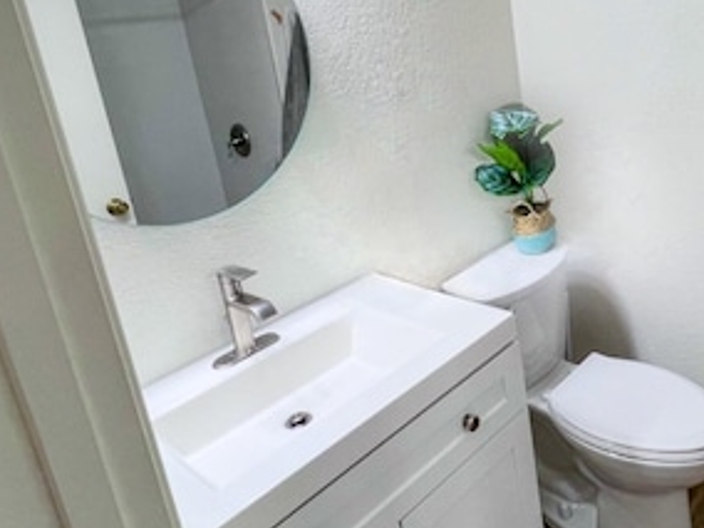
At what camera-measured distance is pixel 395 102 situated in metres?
1.63

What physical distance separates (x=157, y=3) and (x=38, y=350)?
1051mm

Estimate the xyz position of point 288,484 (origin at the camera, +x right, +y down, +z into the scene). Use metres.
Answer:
(-0.07, 0.31, 1.04)

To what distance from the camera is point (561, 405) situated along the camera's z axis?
1.62 m

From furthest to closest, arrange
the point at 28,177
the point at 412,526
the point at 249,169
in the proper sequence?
1. the point at 249,169
2. the point at 412,526
3. the point at 28,177

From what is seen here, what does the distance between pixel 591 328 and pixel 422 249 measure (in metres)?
0.67

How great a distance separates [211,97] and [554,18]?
37.7 inches

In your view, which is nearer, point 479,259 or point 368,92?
point 368,92

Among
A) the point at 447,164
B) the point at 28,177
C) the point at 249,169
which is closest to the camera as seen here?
the point at 28,177

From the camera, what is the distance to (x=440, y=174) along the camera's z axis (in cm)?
175

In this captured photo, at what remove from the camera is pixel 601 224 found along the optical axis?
184 cm

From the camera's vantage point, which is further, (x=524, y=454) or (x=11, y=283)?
(x=524, y=454)

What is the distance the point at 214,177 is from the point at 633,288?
48.0 inches

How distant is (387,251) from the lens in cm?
171

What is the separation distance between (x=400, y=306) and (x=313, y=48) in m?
0.62

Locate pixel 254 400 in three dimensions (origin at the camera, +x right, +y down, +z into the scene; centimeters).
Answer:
(-17, 26, 143)

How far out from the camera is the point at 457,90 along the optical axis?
5.68 ft

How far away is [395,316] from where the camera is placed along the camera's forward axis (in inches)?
57.8

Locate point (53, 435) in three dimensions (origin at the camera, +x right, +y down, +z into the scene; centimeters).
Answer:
(-18, 10, 48)

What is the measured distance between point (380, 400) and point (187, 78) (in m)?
0.76

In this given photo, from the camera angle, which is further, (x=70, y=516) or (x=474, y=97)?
(x=474, y=97)

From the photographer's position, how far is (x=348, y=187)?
1601 millimetres

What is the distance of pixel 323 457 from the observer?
108 cm
